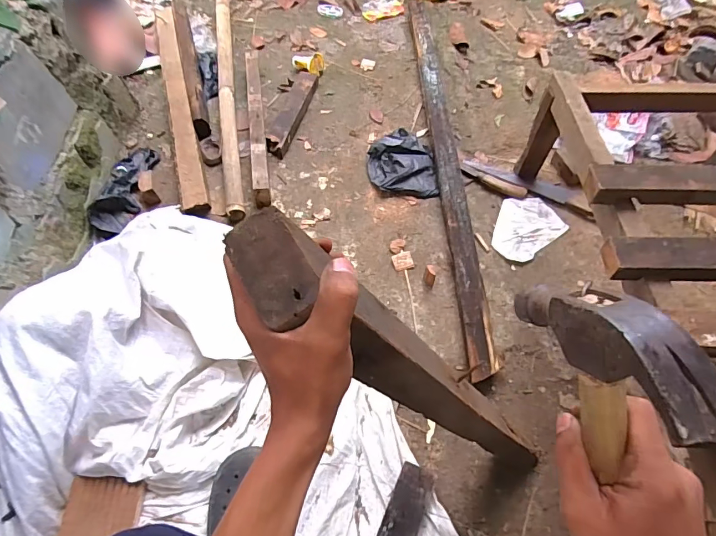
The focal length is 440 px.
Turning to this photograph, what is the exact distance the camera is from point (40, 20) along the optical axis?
100.0 centimetres

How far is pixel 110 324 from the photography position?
752 millimetres

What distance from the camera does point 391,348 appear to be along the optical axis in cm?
33.0

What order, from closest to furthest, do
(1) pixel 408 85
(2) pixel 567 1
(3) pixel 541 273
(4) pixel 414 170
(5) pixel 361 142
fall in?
(3) pixel 541 273 < (4) pixel 414 170 < (5) pixel 361 142 < (1) pixel 408 85 < (2) pixel 567 1

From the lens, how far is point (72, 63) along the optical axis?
43.06 inches

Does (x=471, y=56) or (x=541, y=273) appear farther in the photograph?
(x=471, y=56)

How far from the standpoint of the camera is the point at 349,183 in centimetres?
118.0

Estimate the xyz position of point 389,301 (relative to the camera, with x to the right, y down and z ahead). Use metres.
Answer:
(0.070, 0.076, 1.002)

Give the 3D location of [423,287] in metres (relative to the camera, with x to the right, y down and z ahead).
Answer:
(0.151, 0.044, 1.009)

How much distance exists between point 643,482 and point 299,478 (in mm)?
197

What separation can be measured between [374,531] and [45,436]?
56.2 cm

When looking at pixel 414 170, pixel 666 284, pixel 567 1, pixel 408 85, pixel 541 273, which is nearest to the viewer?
pixel 666 284

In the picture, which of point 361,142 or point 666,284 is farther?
point 361,142

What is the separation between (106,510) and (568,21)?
197.4 centimetres

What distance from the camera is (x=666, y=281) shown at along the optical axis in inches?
27.04

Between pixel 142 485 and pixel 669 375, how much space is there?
0.820 meters

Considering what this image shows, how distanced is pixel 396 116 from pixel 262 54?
1.744ft

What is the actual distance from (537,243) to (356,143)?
1.867 ft

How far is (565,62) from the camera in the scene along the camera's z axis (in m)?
1.478

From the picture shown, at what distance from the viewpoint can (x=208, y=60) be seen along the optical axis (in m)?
1.423

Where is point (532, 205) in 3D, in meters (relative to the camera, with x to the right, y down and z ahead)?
(0.447, -0.162, 1.138)

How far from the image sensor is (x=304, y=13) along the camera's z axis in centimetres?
165.5

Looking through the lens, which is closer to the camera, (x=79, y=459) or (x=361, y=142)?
(x=79, y=459)
